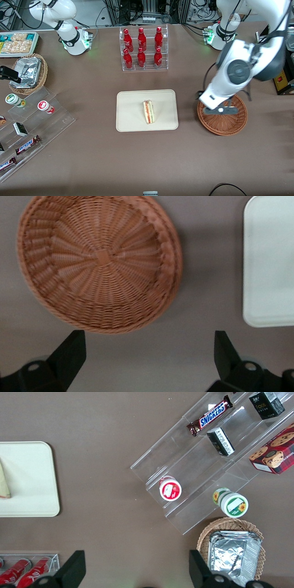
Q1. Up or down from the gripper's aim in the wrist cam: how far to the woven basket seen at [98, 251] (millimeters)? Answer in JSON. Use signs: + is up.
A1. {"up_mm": 31}

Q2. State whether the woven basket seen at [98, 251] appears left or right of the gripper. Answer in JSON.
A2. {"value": "left"}

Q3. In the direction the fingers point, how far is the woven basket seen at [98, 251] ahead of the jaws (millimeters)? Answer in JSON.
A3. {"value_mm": 264}

